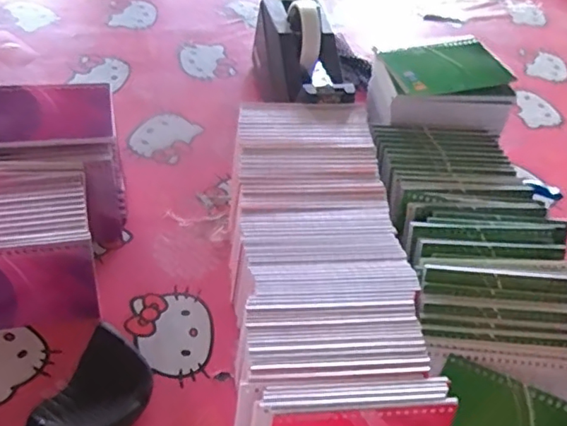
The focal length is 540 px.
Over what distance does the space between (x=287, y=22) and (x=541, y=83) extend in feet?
1.310

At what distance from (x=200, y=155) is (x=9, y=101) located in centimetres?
20.7

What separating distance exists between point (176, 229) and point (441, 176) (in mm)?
266

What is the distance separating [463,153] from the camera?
58.2 centimetres

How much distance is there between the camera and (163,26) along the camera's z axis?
75.4 cm

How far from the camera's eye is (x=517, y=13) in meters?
0.949

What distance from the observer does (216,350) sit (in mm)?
451

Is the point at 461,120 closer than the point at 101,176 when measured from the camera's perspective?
No

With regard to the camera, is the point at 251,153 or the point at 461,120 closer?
the point at 251,153

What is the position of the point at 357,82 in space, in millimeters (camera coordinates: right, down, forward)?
(97, -176, 750)

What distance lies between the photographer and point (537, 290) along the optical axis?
48.2 centimetres

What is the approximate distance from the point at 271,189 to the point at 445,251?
16.0 cm

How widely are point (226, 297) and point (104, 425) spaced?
15.6 centimetres

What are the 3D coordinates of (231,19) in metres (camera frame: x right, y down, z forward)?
(-0.078, -0.283, 0.795)

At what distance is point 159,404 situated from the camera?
41.3 centimetres

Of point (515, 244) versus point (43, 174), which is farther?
point (515, 244)

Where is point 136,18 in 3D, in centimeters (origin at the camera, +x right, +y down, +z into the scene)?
(-21.1, -27.7, 75.8)

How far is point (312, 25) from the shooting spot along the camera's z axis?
598 millimetres

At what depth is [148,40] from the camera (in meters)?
0.727

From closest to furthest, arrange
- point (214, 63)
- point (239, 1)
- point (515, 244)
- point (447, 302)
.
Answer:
point (447, 302) < point (515, 244) < point (214, 63) < point (239, 1)

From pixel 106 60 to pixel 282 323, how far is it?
0.464 m

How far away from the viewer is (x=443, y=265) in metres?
0.477

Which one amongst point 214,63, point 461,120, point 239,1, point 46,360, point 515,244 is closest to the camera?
point 46,360
